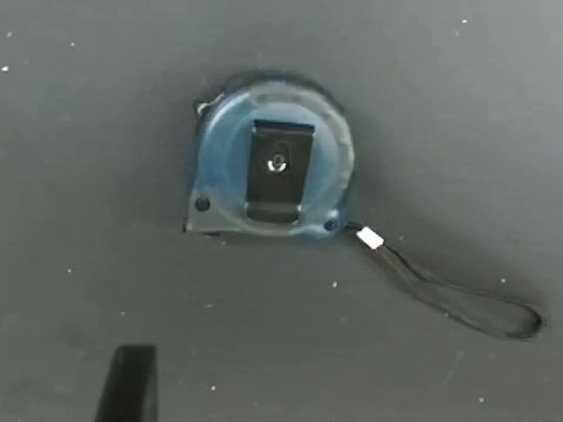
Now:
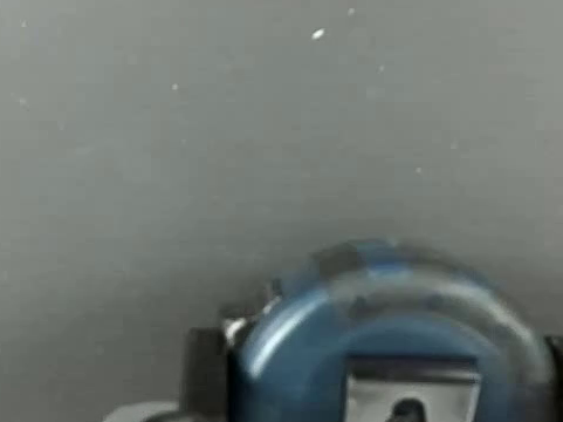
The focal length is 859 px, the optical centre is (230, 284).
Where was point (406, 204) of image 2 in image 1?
[34, 172]
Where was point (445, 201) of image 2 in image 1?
[55, 177]
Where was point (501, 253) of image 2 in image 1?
[81, 214]
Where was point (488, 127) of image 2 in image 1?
[86, 145]
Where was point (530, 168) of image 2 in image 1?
[105, 173]
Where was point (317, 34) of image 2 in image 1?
[1, 65]
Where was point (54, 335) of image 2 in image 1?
out of view
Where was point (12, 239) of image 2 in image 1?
out of view
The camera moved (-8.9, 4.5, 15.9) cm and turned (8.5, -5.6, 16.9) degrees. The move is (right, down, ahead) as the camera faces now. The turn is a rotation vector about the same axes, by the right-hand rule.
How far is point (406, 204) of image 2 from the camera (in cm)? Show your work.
Same point in image 1: (34, 172)
Lens distortion: small
Corrected for the turn = (34, 172) rotated by (-8.5, 5.6, -16.9) degrees = (115, 347)
Parallax in x = 115 - 406 = -291 px
Pixels from centre = 115 - 230 = -115 px
Depth = (focal length * move right - pixels from centre * move ahead) / parallax = (859 * (-8.9) - (-115) * 15.9) / (-291) = (-7645.1 - (-1828.5)) / (-291) = -5816.6 / (-291) = 20.0 cm
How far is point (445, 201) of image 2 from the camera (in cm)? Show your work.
Same point in image 1: (55, 177)
Lens distortion: small
Corrected for the turn = (55, 177) rotated by (-8.5, 5.6, -16.9) degrees = (136, 346)
Parallax in x = 136 - 445 = -309 px
Pixels from centre = 136 - 230 = -94 px
Depth = (focal length * move right - pixels from centre * move ahead) / parallax = (859 * (-8.9) - (-94) * 15.9) / (-309) = (-7645.1 - (-1494.6)) / (-309) = -6150.5 / (-309) = 19.9 cm
